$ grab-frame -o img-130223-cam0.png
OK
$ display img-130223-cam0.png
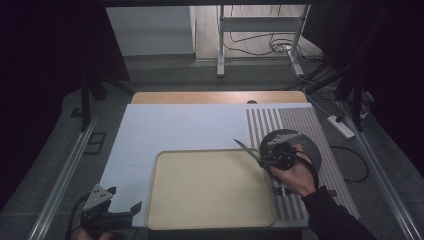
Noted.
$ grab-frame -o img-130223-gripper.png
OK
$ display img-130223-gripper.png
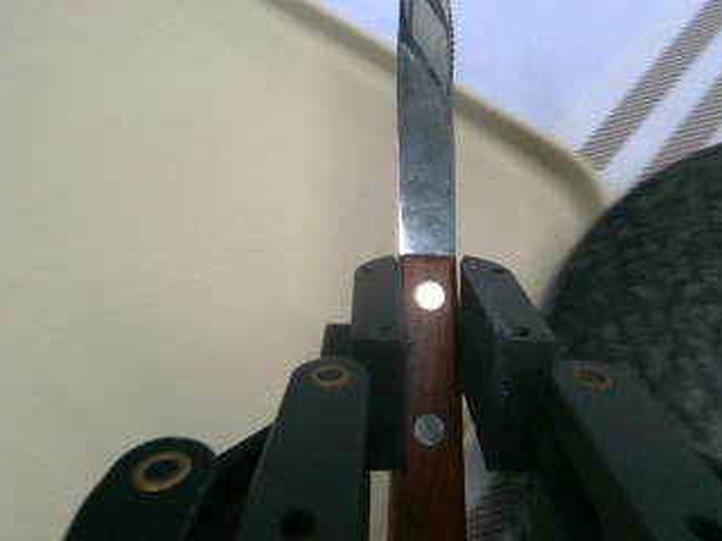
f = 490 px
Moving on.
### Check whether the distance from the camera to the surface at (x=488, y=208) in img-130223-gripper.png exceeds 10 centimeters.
yes

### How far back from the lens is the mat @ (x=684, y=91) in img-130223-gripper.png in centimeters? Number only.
18.2

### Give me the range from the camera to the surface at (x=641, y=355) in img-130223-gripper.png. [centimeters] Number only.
13.4

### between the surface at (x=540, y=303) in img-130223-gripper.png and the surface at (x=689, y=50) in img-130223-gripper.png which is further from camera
surface at (x=689, y=50) in img-130223-gripper.png

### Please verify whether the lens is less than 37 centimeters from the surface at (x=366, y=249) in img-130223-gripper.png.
yes

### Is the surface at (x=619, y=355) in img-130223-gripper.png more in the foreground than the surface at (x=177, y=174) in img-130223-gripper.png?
yes

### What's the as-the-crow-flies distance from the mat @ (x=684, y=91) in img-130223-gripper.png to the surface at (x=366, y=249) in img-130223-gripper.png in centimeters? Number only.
13.7

